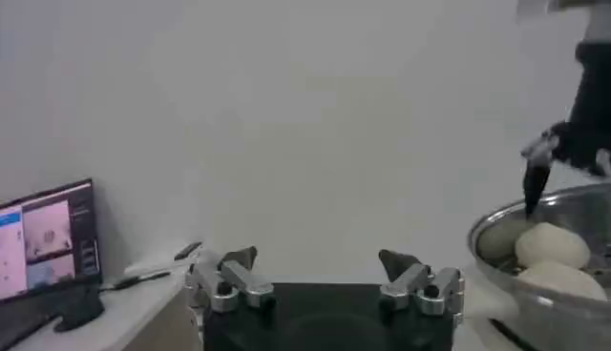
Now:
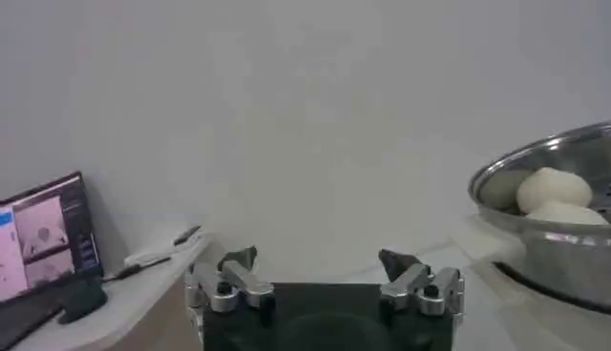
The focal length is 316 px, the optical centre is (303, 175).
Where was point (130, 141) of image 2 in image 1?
[143, 154]
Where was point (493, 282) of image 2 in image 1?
[485, 335]
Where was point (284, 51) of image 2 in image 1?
[300, 82]
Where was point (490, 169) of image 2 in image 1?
[489, 219]
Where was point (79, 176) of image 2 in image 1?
[90, 183]
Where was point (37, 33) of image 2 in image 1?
[68, 46]
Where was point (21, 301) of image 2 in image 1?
[18, 302]
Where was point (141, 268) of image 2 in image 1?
[140, 281]
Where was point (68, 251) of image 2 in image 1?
[70, 256]
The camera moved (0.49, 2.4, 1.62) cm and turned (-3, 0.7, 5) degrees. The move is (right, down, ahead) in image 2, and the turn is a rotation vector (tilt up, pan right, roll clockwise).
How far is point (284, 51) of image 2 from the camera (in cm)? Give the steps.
Same point in image 1: (300, 82)
Lens distortion: small
Corrected for the turn = (300, 82) rotated by (3, -0.7, -5) degrees = (287, 65)
Disparity in y = 65 - 51 = 14 px
Pixels from centre = 65 - 175 = -110 px
Depth = (focal length × move down - pixels from centre × move ahead) / disparity = (316 × 2.4 - (-110) × 1.62) / 14 = (758.4 - (-178.2)) / 14 = 936.6 / 14 = 66.9 cm
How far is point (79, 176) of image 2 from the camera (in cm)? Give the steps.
Same point in image 1: (90, 183)
Lens distortion: small
Corrected for the turn = (90, 183) rotated by (3, -0.7, -5) degrees = (85, 185)
Disparity in y = 185 - 176 = 9 px, too small to triangulate
Depth ≈ 77.5 cm
